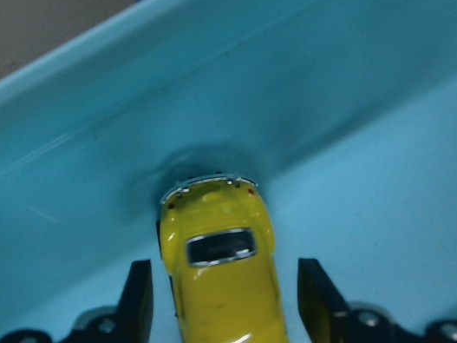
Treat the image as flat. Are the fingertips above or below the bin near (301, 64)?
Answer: The fingertips appear below the bin near (301, 64) in the image.
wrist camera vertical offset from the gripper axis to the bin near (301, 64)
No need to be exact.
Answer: Up by 3 inches.
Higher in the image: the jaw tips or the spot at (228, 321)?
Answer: The jaw tips are higher in the image.
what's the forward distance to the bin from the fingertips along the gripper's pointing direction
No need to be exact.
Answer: Approximately 1 inch.
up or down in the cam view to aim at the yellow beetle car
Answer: Up.
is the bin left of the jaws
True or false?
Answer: False.
